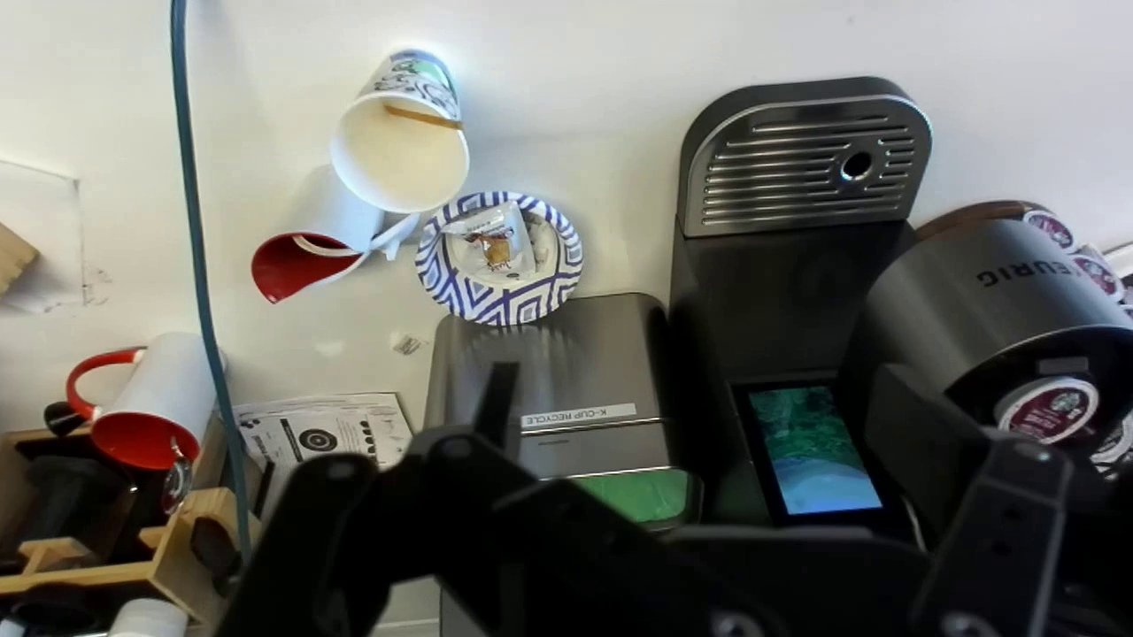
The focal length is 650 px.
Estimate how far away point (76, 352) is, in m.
0.674
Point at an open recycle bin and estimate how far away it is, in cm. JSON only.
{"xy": [567, 355], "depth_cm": 61.1}
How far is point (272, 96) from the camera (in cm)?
50.4
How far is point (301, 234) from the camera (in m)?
0.465
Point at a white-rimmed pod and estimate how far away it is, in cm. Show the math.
Position in the image: (1046, 410)
Opposite edges: (992, 410), (1097, 410)
Apparent span = 1097 - 992 = 105 px
Actual span: about 5.5 cm
Distance = focal length * actual span / apparent span = 650 * 5.5 / 105 = 34.0 cm
